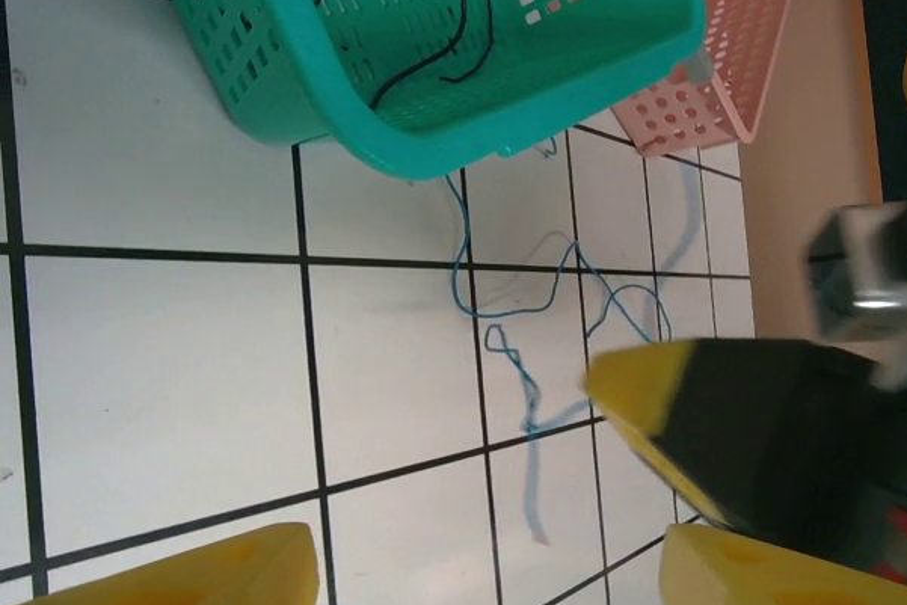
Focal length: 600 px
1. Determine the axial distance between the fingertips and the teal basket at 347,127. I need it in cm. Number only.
9.2
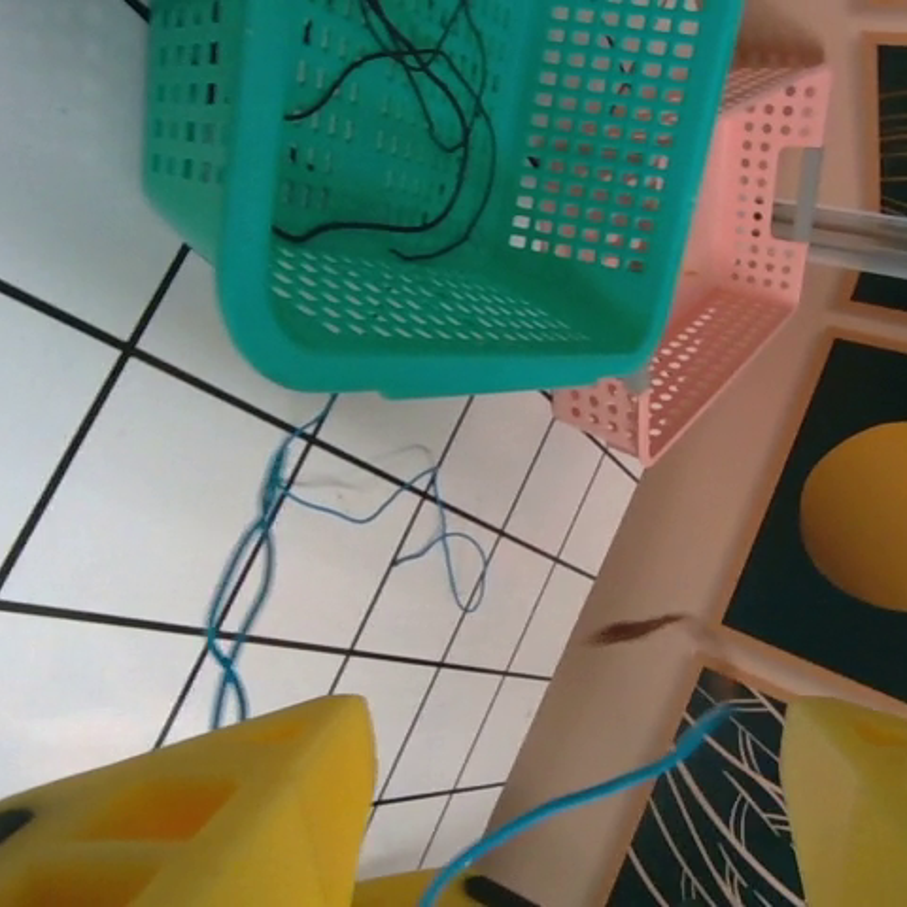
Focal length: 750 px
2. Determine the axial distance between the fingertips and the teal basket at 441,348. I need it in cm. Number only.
18.4
